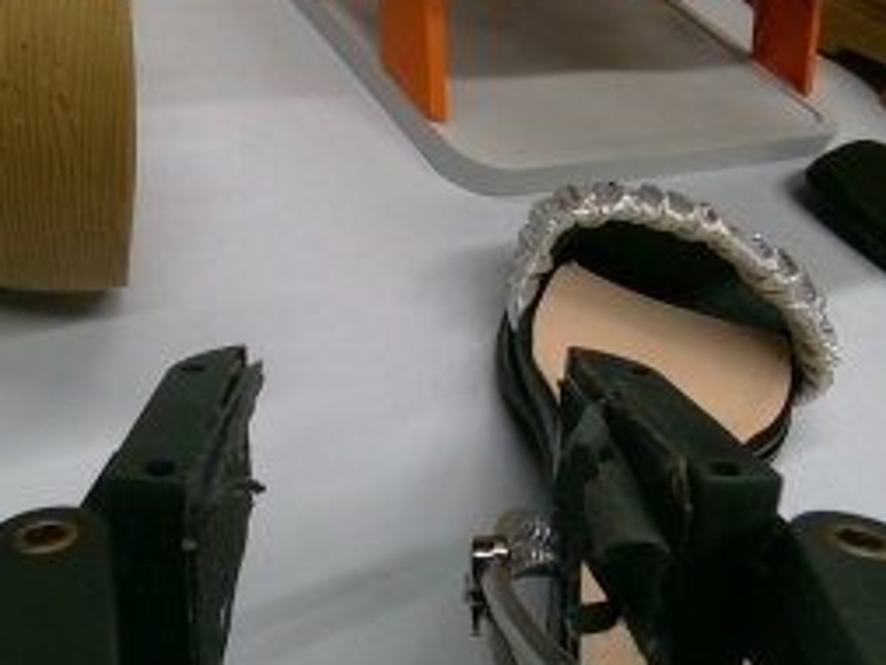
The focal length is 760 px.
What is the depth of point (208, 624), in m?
0.079
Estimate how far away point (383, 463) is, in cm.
18.9
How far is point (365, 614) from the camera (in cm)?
16.2
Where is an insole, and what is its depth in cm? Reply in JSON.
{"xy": [726, 362], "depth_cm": 22.3}
